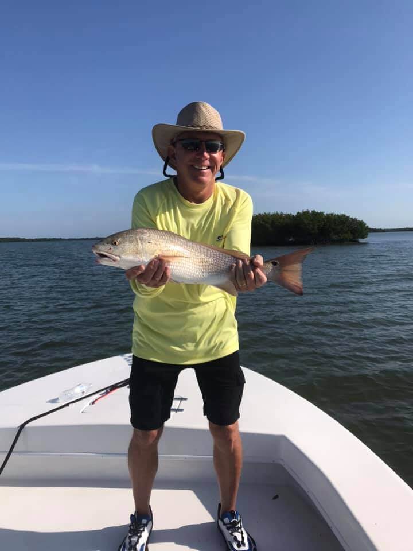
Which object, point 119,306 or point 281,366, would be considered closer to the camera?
point 281,366

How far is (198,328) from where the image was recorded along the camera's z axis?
103 inches

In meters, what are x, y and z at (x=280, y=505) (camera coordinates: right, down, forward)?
(0.66, 2.07, 3.26)

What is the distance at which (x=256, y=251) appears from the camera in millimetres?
64875

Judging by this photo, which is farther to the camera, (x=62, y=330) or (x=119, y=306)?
(x=119, y=306)

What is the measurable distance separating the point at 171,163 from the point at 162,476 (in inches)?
116

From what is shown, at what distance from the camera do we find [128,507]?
10.7 ft

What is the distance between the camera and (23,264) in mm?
45188

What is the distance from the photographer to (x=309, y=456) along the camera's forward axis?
112 inches

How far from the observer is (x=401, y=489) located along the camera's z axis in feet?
7.95

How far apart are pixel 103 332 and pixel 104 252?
39.8ft

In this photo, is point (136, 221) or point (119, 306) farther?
point (119, 306)

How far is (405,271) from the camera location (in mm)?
27031

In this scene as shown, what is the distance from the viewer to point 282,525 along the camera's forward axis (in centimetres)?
306

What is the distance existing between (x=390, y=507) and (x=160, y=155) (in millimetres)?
3092

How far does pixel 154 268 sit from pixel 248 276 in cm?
73

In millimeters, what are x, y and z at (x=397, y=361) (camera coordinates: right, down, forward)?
(5286, 2377, 10047)

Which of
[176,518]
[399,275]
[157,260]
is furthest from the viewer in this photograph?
[399,275]

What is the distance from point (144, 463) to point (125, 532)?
821 millimetres

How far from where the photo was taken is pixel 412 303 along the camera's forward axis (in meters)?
16.5

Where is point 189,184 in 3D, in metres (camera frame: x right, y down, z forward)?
(-0.13, -0.69, 2.76)

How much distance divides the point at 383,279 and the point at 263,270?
23817mm

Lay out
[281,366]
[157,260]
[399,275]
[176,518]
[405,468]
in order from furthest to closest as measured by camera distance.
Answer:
[399,275], [281,366], [405,468], [176,518], [157,260]
